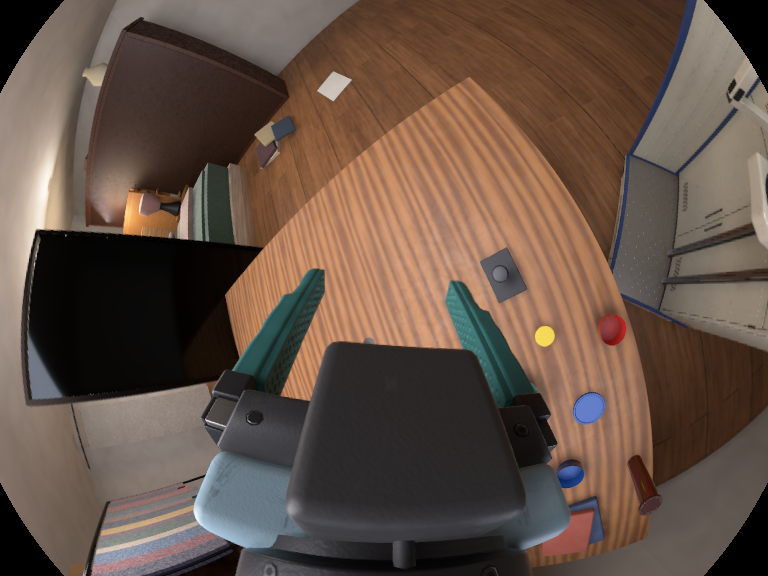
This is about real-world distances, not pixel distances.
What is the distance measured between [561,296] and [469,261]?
284 mm

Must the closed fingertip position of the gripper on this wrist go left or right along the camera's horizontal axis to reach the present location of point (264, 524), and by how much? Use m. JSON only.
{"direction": "left", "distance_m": 0.023}

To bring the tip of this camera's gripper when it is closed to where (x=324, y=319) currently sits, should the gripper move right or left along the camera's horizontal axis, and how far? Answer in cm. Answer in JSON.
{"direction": "left", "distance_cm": 24.5}

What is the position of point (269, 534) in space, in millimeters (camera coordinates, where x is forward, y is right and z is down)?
(28, -20, 44)

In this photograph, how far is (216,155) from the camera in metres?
2.865

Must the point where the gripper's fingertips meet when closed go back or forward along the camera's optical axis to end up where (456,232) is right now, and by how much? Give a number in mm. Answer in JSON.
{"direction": "forward", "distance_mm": 574}

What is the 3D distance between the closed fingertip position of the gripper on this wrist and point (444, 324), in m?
0.632

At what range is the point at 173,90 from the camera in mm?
1621

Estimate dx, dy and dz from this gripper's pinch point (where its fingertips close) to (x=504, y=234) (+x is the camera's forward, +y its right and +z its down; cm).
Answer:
(49.6, 33.6, -14.9)

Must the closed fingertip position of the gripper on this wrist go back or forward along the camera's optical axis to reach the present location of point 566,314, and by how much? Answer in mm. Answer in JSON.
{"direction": "forward", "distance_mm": 401}

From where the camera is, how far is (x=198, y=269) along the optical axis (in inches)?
58.62

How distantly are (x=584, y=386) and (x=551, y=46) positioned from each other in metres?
2.205

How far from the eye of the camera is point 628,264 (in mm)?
851

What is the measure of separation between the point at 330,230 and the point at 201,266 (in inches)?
46.68

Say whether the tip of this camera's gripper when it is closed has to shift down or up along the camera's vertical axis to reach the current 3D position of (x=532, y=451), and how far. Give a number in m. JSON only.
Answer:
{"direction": "down", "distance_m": 0.042}

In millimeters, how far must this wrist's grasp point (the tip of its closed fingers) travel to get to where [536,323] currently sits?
616

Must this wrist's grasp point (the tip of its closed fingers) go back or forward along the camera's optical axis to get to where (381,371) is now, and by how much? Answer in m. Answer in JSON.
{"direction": "back", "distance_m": 0.125}

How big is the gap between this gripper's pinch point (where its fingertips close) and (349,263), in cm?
81.1

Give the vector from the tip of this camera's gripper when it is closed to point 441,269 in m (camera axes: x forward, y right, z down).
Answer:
(0.601, 0.172, -0.055)

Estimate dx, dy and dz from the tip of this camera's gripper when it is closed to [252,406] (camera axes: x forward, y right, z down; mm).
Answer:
(-114, -35, 31)
